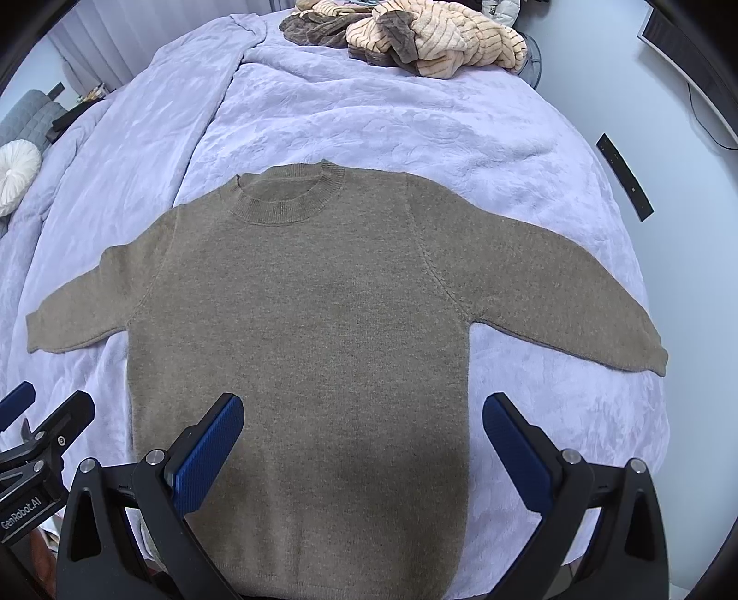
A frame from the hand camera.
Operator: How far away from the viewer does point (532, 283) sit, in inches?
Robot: 10.9 in
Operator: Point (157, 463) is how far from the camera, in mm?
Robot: 61 mm
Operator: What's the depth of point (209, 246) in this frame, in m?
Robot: 0.310 m
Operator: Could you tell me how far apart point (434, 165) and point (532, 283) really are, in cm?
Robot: 19.3 cm
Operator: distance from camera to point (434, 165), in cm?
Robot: 32.5 cm
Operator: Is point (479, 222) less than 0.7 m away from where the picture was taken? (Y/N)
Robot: Y
